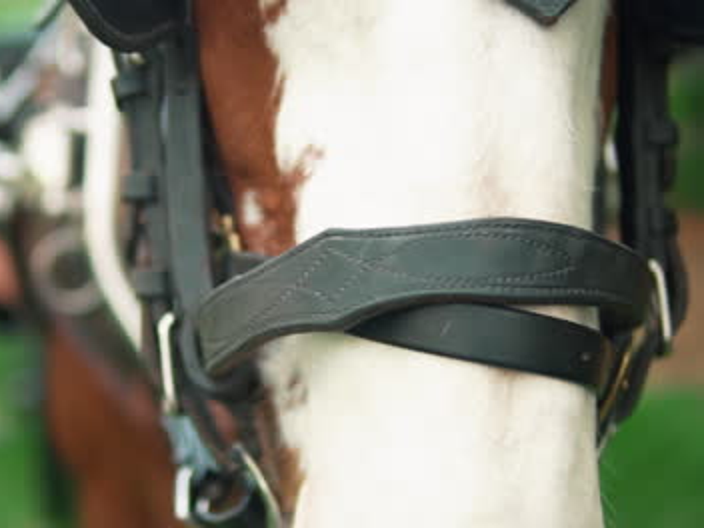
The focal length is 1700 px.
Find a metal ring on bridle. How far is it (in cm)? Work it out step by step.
Pixel: (47, 273)
Edges: (45, 235), (79, 315)
Span in pixels = √((79 − 45)² + (315 − 235)²) = 87 px
Physical span ≈ 6.5 cm
Depth = focal length × physical span / span in pixels = 1700 × 6.5 / 87 = 127.0 cm
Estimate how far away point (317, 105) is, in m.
0.76
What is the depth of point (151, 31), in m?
0.81
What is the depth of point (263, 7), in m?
0.78
